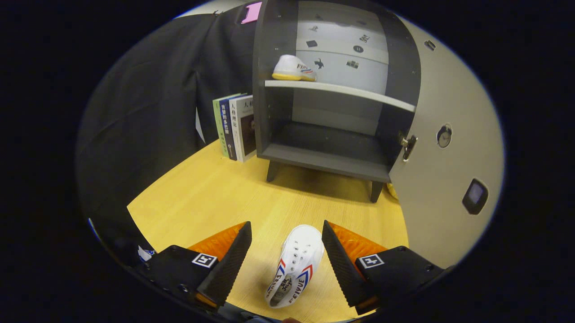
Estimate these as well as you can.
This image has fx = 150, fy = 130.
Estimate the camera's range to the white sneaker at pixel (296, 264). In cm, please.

Roughly 18.4 centimeters from the viewpoint.

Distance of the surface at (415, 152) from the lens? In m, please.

Depth: 0.190 meters.

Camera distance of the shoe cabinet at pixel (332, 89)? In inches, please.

Estimated at 9.1 inches.

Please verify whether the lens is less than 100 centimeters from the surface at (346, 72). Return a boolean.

true

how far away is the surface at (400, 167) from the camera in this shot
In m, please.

0.238 meters or so.

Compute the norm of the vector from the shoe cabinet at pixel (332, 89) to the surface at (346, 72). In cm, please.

Roughly 30.0 centimeters.

